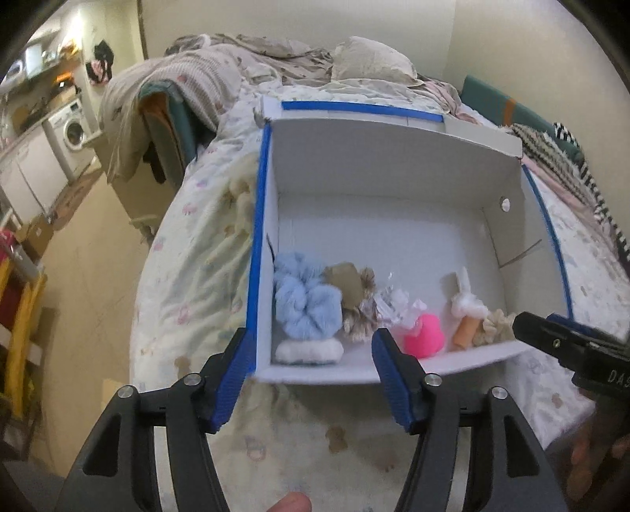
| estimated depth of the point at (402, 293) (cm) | 25.8 |
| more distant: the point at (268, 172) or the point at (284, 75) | point at (284, 75) |
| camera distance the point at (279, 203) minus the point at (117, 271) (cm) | -55.1 |
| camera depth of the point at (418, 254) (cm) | 29.1 |
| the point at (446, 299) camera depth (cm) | 27.1 |
